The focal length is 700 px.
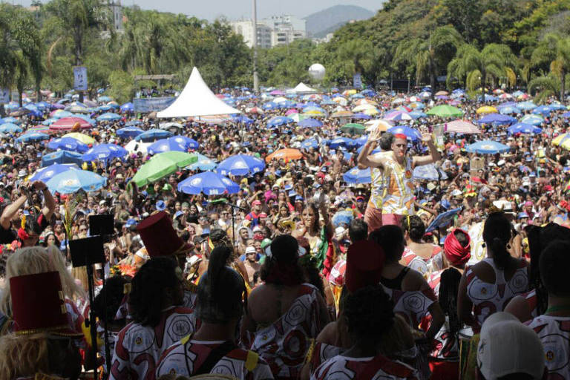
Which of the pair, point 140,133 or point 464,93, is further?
point 464,93

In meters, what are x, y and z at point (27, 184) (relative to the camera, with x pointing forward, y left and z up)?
(14.89, 5.51, 0.12)

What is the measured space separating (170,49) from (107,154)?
36562mm

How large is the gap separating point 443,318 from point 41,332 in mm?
1962

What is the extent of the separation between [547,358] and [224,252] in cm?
138

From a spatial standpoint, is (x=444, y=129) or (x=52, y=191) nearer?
(x=52, y=191)

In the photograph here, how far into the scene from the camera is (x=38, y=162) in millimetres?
21609

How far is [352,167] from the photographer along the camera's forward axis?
57.6 ft

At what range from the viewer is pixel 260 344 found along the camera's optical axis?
11.8ft

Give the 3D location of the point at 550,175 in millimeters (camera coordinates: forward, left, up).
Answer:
(16109, -6136, 335)

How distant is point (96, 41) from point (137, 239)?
67.3m

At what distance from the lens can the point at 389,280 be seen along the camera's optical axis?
12.2 ft

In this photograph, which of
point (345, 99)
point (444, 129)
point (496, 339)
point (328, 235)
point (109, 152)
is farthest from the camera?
point (345, 99)

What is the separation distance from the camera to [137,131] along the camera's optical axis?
25.6 m

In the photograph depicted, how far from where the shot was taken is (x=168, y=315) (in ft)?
10.8

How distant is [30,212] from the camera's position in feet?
37.8

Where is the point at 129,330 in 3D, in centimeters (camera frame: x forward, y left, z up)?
(323, 72, -65)

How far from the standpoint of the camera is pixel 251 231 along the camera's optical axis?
9.96 meters

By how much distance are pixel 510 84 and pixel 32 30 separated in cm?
3706

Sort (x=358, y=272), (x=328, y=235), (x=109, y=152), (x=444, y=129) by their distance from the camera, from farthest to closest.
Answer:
(x=444, y=129)
(x=109, y=152)
(x=328, y=235)
(x=358, y=272)

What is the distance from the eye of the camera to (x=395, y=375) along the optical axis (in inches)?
102

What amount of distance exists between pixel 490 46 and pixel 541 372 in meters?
56.0

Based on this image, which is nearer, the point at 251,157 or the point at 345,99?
the point at 251,157
